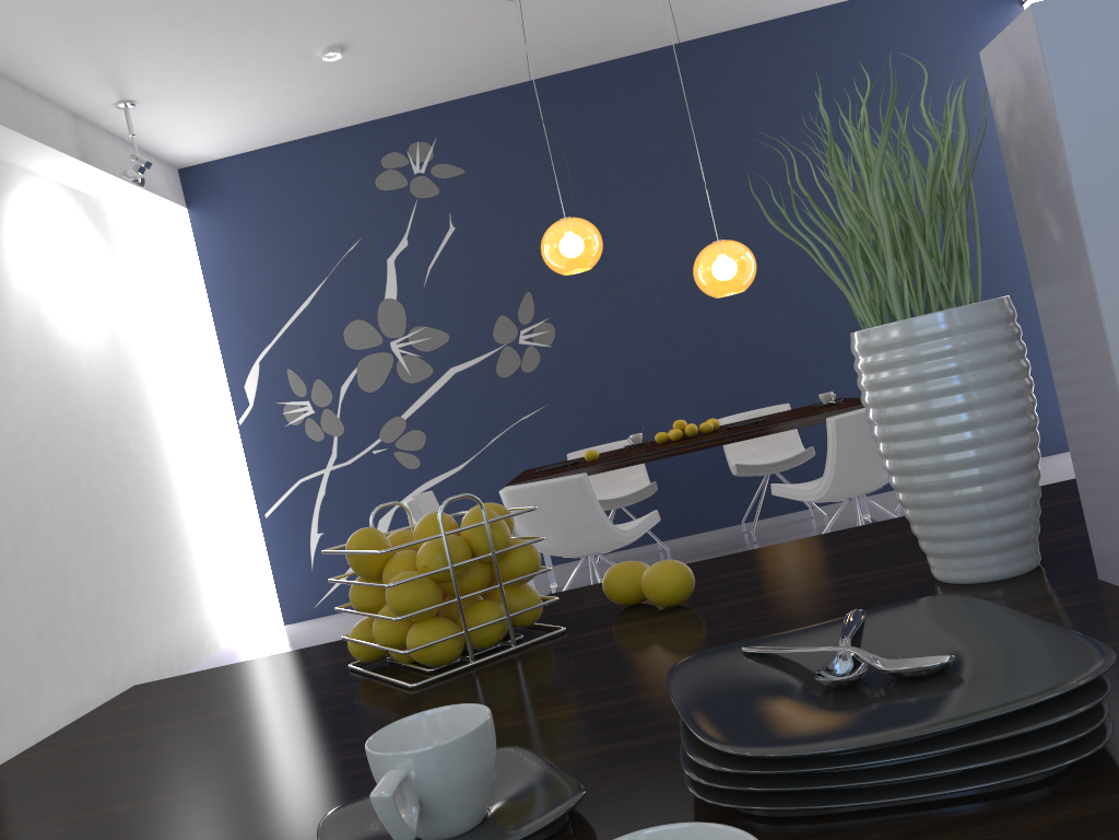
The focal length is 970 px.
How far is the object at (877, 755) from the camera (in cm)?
58.5
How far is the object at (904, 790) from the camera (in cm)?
58.6
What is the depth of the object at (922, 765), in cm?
58.5
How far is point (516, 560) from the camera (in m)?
1.04
